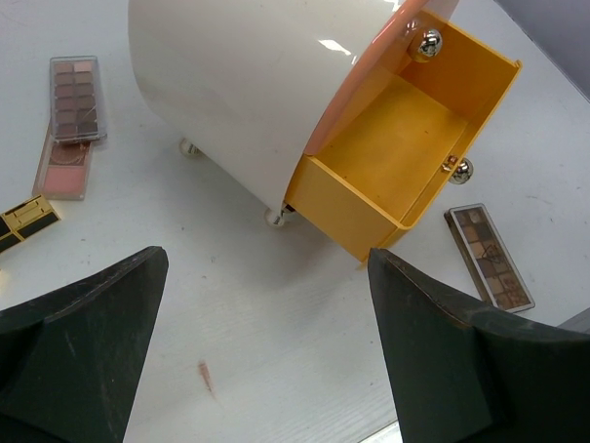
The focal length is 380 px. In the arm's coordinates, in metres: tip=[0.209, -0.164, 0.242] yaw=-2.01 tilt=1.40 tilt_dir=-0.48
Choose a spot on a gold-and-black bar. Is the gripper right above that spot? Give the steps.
Gold-and-black bar: pixel (29, 218)
Spot straight below the gripper: (222, 351)
Offset right in the picture ≈ -0.187 m
Offset up in the picture ≈ 0.106 m
Picture right, in the arm's axes = (cos(yaw), sin(yaw)) = (cos(-2.01), sin(-2.01)) = (-0.425, -0.905)
Picture up, in the arm's axes = (-sin(yaw), cos(yaw)) = (0.905, -0.425)
Move = offset right × picture right + offset up × picture up = -0.187 × (-0.425, -0.905) + 0.106 × (0.905, -0.425) = (0.175, 0.124) m
Target = tip + move = (0.209, -0.164) + (0.175, 0.124) = (0.384, -0.040) m
Length of the move = √(0.175² + 0.124²) = 0.214 m
Lined up (within 0.02 m)? 0.214 ≥ 0.02, so no
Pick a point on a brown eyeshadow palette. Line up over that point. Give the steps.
Brown eyeshadow palette: pixel (499, 284)
Spot straight below the gripper: (222, 351)
Offset right in the picture ≈ 0.300 m
Offset up in the picture ≈ 0.079 m
Picture right, in the arm's axes = (cos(yaw), sin(yaw)) = (cos(-2.01), sin(-2.01)) = (-0.425, -0.905)
Picture up, in the arm's axes = (-sin(yaw), cos(yaw)) = (0.905, -0.425)
Move = offset right × picture right + offset up × picture up = 0.300 × (-0.425, -0.905) + 0.079 × (0.905, -0.425) = (-0.056, -0.305) m
Target = tip + move = (0.209, -0.164) + (-0.056, -0.305) = (0.153, -0.469) m
Length of the move = √((-0.056)² + (-0.305)²) = 0.310 m
Lined up already (within 0.02 m)? 0.310 ≥ 0.02, so no
